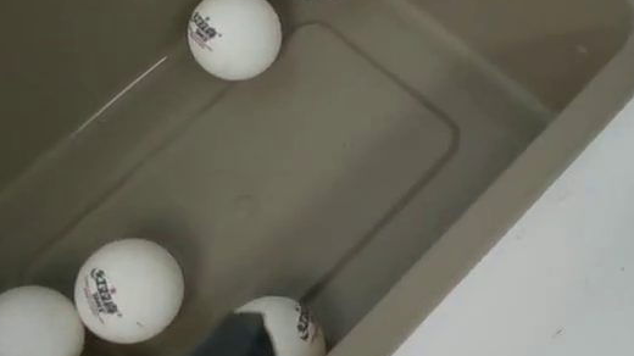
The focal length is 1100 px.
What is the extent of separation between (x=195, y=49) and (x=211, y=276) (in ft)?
0.31

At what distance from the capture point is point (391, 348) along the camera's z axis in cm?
32.5

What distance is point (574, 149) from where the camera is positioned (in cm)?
34.7

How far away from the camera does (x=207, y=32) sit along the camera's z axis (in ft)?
1.51

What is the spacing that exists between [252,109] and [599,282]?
168 mm

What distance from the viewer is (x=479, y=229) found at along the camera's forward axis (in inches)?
13.05

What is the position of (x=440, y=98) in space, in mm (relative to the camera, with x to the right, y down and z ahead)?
(54, -35, 482)

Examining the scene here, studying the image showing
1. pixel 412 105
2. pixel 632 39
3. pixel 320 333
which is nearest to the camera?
pixel 632 39

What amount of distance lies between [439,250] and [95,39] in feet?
0.68

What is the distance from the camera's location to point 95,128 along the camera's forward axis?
49.7cm

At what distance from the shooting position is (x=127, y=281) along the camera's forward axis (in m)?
0.42

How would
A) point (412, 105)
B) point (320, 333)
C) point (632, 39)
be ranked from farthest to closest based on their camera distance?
point (412, 105) > point (320, 333) > point (632, 39)

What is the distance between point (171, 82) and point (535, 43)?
0.17 m

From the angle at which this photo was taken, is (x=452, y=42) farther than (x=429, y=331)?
Yes

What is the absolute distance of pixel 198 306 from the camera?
1.489 ft

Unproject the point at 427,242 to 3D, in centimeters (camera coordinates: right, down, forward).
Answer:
(4.5, 2.6, 45.2)

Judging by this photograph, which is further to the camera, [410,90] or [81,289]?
[410,90]

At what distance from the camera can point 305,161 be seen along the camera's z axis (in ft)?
1.56

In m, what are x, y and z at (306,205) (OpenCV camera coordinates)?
(-0.004, 0.011, 0.467)

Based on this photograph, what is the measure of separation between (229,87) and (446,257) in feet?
0.65

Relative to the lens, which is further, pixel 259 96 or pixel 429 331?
pixel 259 96

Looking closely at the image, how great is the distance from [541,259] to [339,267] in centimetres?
8.2

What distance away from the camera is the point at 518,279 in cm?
44.0
